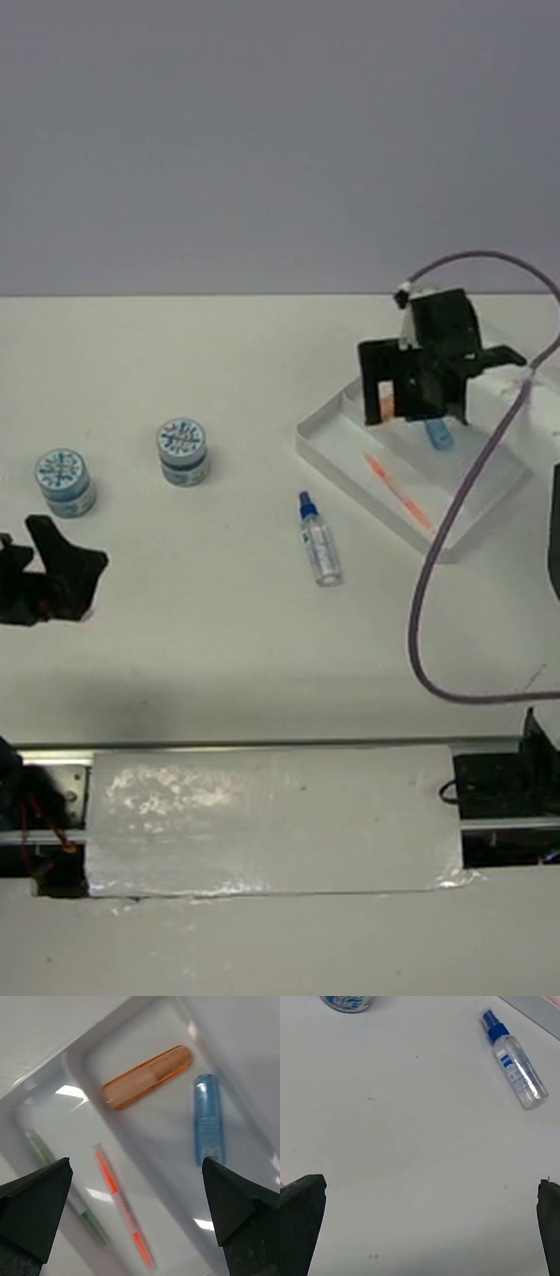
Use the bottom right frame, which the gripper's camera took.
- open gripper how much for the blue-capped bottle @ x=516, y=1073, in inches? Reply in plain English.
- Around 1.2 inches across.
- Need the blue-capped bottle @ x=516, y=1073's length. [inches] Reply in plain English.
- I'd put the blue-capped bottle @ x=516, y=1073 at 5.2 inches.
